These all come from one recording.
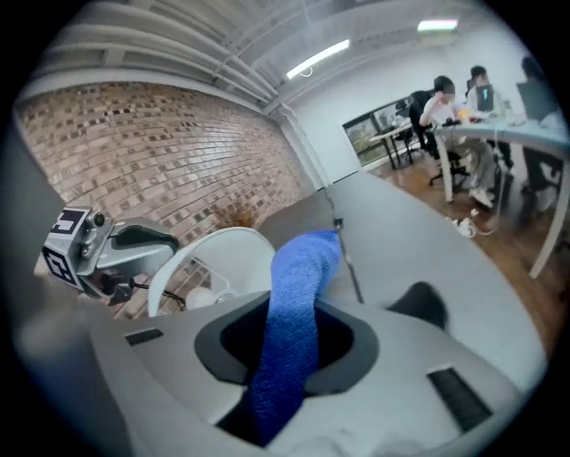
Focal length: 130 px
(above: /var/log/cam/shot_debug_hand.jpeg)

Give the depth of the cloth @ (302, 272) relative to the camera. The cloth @ (302, 272) sits about 9.4 cm away.
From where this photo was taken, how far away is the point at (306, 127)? Close to 289.8 cm.
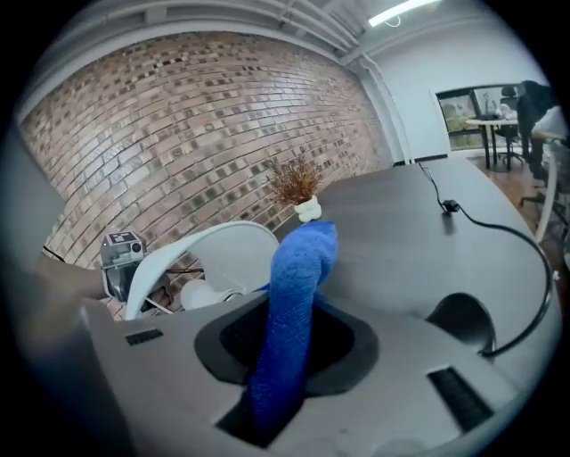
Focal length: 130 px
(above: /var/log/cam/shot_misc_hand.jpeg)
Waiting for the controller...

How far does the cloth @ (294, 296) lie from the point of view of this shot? 8.7 cm or so.
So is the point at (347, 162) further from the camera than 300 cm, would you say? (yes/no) No.
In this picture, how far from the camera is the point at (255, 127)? Roughly 66.7 cm.
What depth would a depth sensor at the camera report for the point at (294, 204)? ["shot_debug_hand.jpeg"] 95.2 cm.
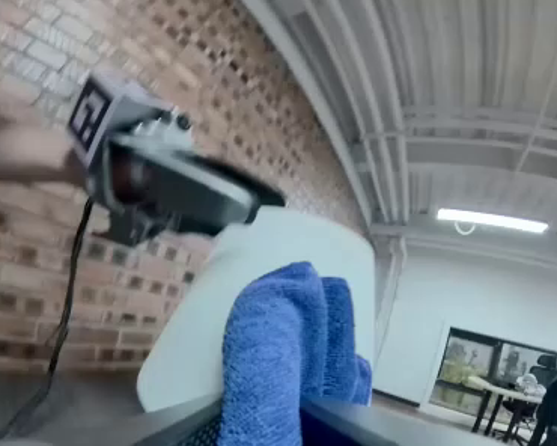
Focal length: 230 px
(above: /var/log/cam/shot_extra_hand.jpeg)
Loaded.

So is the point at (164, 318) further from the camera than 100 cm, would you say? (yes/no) No.
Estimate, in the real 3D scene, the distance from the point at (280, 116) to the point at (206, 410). Roughly 137.3 cm.
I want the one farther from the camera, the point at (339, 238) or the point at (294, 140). The point at (294, 140) sits farther back.
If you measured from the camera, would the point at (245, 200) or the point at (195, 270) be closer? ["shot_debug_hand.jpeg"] The point at (195, 270) is nearer.
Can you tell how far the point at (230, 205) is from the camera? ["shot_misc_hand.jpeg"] It's about 62.2 cm away.
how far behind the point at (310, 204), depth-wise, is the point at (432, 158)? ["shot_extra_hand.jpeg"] Something like 48.4 cm.
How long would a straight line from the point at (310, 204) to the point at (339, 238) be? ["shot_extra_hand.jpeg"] The distance is about 142.8 cm.
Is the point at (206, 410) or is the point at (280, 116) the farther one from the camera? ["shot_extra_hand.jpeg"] It's the point at (280, 116).
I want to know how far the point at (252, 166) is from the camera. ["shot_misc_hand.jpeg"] About 67.4 cm from the camera.
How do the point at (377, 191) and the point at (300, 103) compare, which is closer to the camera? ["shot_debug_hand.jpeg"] Should be the point at (377, 191).
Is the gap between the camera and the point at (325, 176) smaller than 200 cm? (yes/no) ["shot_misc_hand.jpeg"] Yes.
